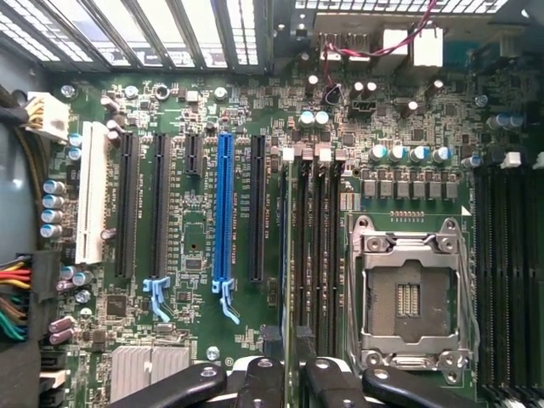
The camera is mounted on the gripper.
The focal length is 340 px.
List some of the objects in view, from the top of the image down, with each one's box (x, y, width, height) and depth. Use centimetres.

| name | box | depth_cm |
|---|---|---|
| silver cylindrical capacitor | [305, 75, 14, 20] | 20.6 |
| silver cylindrical capacitor | [100, 96, 19, 17] | 20.5 |
| silver cylindrical capacitor | [314, 110, 15, 18] | 20.8 |
| silver cylindrical capacitor | [298, 111, 16, 17] | 20.9 |
| white PCI slot | [75, 122, 33, 142] | 20.2 |
| black PCIe slot | [115, 133, 24, 145] | 20.3 |
| black PCIe slot | [150, 133, 21, 145] | 20.4 |
| blue PCIe slot | [212, 133, 28, 191] | 20.1 |
| black PCIe slot | [248, 135, 18, 148] | 20.9 |
| silver cylindrical capacitor | [388, 145, 17, 17] | 20.8 |
| silver cylindrical capacitor | [432, 146, 18, 17] | 20.8 |
| silver cylindrical capacitor | [409, 146, 20, 16] | 20.8 |
| silver cylindrical capacitor | [42, 179, 23, 16] | 20.5 |
| silver cylindrical capacitor | [42, 194, 23, 15] | 20.4 |
| silver cylindrical capacitor | [41, 209, 22, 15] | 20.4 |
| silver cylindrical capacitor | [40, 224, 22, 14] | 20.3 |
| silver cylindrical capacitor | [72, 271, 22, 15] | 20.2 |
| silver cylindrical capacitor | [74, 290, 17, 14] | 20.7 |
| silver cylindrical capacitor | [48, 315, 28, 18] | 20.3 |
| silver cylindrical capacitor | [49, 329, 26, 16] | 20.1 |

